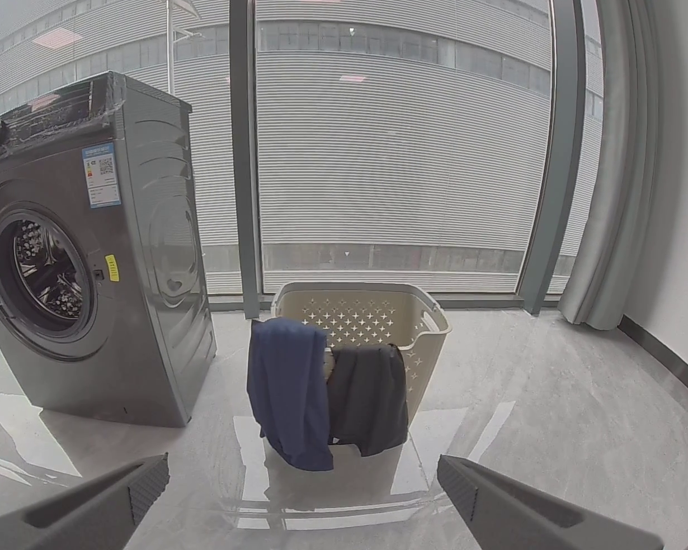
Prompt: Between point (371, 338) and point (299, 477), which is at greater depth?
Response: Point (371, 338)

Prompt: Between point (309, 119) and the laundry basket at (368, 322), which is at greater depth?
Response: Point (309, 119)

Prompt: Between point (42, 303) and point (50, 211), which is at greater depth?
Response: Point (42, 303)

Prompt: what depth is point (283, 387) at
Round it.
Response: 20 inches

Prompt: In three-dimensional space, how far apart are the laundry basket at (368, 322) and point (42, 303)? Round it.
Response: 37 inches

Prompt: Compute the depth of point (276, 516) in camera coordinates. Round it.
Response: 19 inches

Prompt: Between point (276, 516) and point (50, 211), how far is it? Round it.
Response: 31 inches

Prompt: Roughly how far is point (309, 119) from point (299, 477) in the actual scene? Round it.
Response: 50 inches

